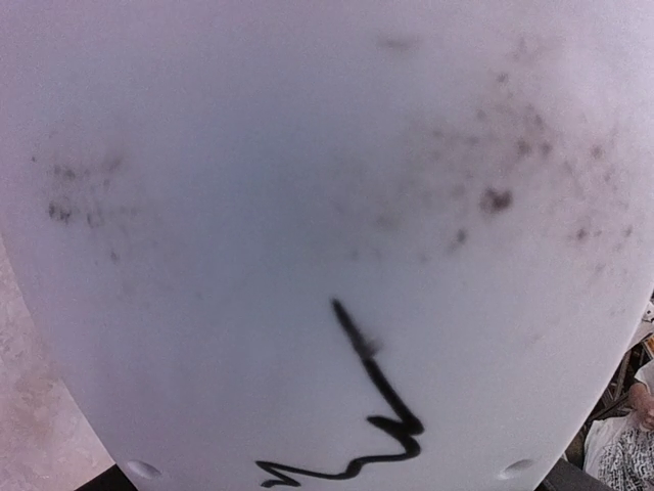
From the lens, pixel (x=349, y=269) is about 4 centimetres away.
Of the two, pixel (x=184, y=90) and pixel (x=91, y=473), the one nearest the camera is pixel (x=184, y=90).
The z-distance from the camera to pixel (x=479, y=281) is 4 centimetres.
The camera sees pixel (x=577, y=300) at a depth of 4 centimetres.
